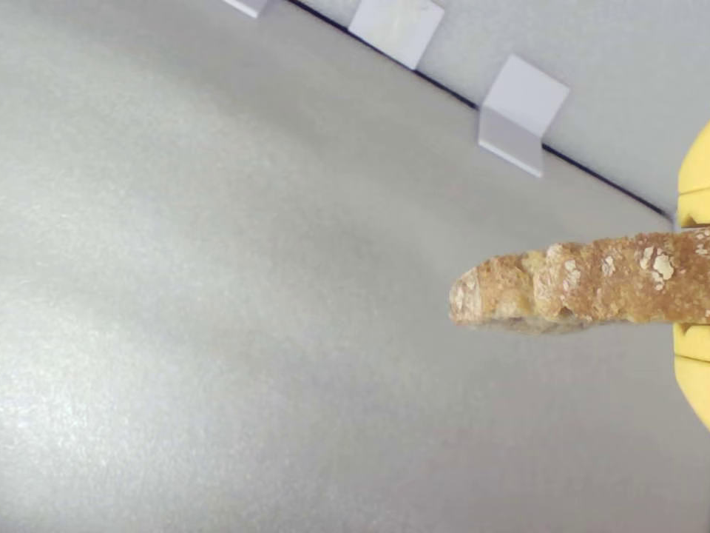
**Question:** Please report the distance between the lens and the point at (191, 46).
**Answer:** approximately 20.4 inches

**Question:** If I'm looking through this camera, how far away is the point at (177, 368)?
**Answer:** approximately 17.4 inches

**Question:** Pick the nearer of the point at (380, 95) and the point at (301, 326).
**Answer:** the point at (301, 326)

**Question:** From the camera, how far is the point at (62, 123)?
**Answer:** approximately 18.6 inches

